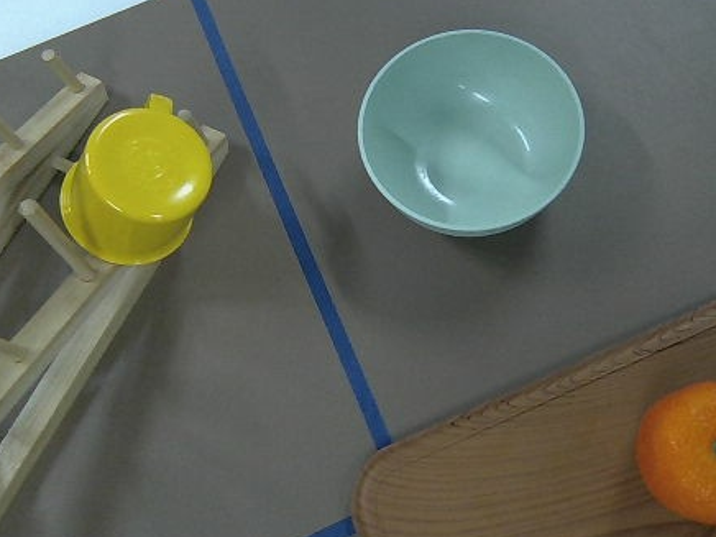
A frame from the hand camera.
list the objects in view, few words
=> cup, wooden rack, bowl, wooden board, orange, blue tape
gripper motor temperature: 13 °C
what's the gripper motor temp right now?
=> The gripper motor is at 13 °C.
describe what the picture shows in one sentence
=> A grey surface with blue tape lines holds a yellow cup on a wooden peg rack, a pale teal bowl, and an orange on a wooden board.
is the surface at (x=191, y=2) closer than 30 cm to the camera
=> No
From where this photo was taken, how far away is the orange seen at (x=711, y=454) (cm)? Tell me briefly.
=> Approximately 36.7 cm.
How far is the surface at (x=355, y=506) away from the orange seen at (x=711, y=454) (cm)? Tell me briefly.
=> Somewhere around 19.2 cm.
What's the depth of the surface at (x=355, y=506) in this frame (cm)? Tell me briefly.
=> About 43.6 cm from the camera.
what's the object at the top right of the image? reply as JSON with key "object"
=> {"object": "bowl"}
